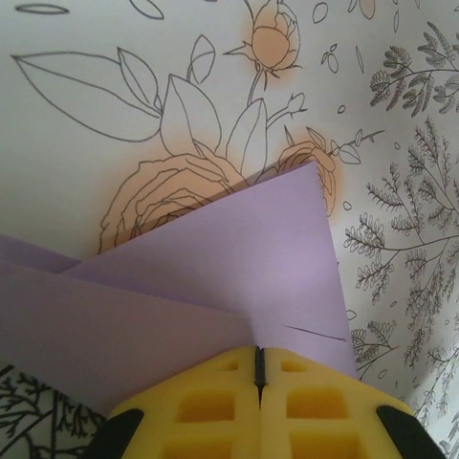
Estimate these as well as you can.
In this wrist-cam shot, is the sheet seen at x=58, y=86 on the left or the right side of the fingers?
Answer:
left
Need depth of the sheet seen at x=58, y=86 from the camera. [centimeters] Just the number.
Answer:
6.3
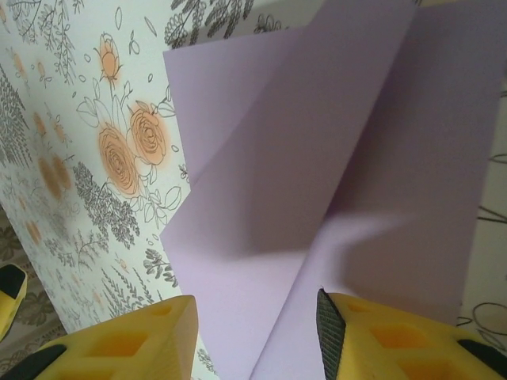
In this wrist-cam shot, is the purple paper seen at x=391, y=245 on the left or the right side of the fingers?
Answer:
right
Need depth of the purple paper seen at x=391, y=245 from the camera. [centimeters] Just the number.
Answer:
8.3
